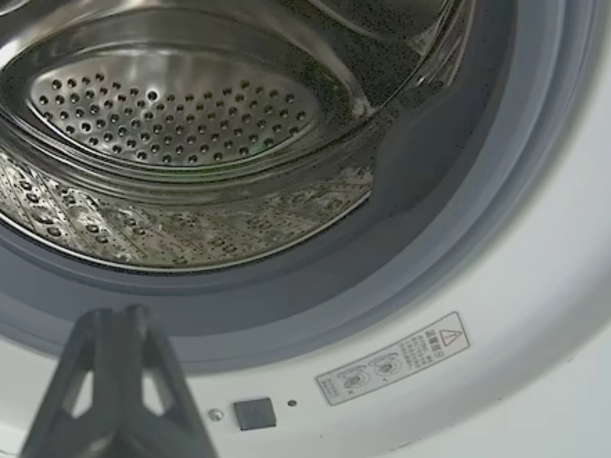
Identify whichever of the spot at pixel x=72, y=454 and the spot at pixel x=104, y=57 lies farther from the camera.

the spot at pixel x=104, y=57

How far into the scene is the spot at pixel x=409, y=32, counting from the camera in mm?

~685 mm

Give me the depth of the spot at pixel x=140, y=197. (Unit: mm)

~726 mm

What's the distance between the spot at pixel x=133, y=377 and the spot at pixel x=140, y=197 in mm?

~659 mm

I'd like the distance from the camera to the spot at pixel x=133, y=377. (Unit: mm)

~87 mm

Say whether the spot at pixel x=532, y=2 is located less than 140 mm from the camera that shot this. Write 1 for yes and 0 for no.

0

